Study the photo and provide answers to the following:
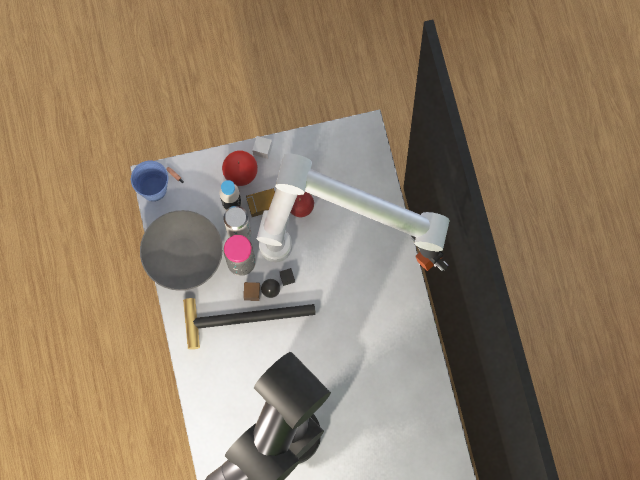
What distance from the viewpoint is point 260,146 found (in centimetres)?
350.8

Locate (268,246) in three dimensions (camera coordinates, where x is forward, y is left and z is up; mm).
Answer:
(3417, 113, -14)

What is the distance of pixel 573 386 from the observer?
13.505 feet

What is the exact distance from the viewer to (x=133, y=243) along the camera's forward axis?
4237mm

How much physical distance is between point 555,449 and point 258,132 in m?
1.181

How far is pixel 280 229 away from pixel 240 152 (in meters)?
0.291

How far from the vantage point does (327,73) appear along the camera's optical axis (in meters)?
4.355

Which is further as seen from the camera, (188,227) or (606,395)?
(606,395)

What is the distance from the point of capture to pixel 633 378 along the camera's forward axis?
13.515ft

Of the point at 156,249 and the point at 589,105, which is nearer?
the point at 156,249

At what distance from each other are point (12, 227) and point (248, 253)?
113.9 centimetres

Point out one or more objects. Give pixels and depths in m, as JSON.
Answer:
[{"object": "hammer", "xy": [235, 318], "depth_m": 3.417}, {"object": "can", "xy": [237, 222], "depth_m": 3.360}]

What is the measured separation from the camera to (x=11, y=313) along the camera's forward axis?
419.2 cm

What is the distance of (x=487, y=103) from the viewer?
4.325 metres

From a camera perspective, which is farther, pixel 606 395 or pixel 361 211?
pixel 606 395

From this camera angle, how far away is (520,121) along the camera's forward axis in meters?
4.309

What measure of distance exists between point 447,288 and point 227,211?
2.242 ft

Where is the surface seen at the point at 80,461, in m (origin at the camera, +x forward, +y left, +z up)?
(4.086, 0.629, -0.582)
